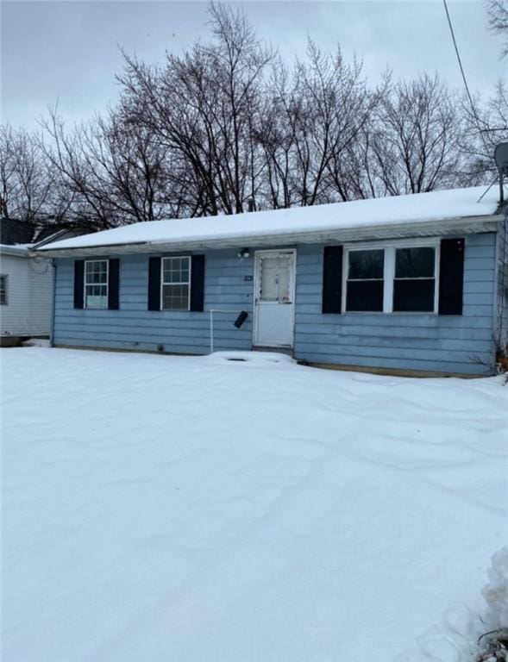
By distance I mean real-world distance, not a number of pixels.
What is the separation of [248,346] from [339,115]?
14.8m

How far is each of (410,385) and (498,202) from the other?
3416mm

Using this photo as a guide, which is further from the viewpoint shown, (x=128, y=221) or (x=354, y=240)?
(x=128, y=221)

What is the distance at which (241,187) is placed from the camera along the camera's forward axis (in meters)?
21.3

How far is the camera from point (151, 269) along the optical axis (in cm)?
1068

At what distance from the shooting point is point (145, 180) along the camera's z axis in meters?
20.3

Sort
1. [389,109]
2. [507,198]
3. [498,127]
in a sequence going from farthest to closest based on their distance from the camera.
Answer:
[389,109]
[498,127]
[507,198]

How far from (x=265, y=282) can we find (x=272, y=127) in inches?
538

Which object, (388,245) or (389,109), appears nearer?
(388,245)

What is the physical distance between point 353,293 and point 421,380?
2074 mm

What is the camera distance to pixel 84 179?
66.7 ft

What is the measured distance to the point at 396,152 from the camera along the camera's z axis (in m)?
20.3

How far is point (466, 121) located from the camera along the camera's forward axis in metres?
18.7

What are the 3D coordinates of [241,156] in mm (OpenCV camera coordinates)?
(-528, -7631, 21172)

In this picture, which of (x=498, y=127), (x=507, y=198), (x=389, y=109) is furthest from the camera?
(x=389, y=109)

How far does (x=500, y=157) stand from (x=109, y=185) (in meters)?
16.9

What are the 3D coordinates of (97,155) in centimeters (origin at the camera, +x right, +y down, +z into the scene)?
(-653, -735, 2028)

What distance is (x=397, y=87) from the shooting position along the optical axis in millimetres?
20406

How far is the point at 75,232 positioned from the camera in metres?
20.6

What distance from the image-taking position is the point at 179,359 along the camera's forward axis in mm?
9469

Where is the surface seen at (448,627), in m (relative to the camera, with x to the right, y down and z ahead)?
(0.73, 1.11, 1.81)

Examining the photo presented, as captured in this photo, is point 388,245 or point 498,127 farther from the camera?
point 498,127

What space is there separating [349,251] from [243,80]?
1576 cm
